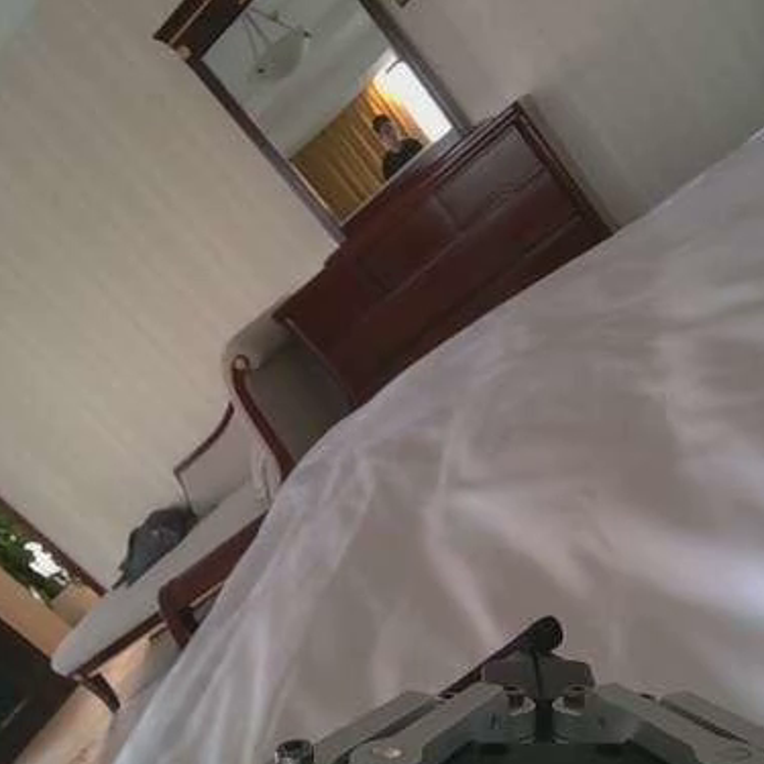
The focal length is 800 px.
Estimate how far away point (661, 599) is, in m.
0.423
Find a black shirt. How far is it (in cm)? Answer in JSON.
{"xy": [410, 147], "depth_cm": 303.3}
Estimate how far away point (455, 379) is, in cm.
112.2
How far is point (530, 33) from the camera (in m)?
2.850
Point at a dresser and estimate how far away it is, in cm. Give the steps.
Position in the image: (487, 214)
Endpoints: (301, 340), (561, 164)
Span in pixels = √((561 - 301)² + (340 - 164)²) = 314 px
Actual span ≈ 114.5 cm
Distance from the camera = focal length × actual span / span in pixels = 800 × 114.5 / 314 = 291.7 cm
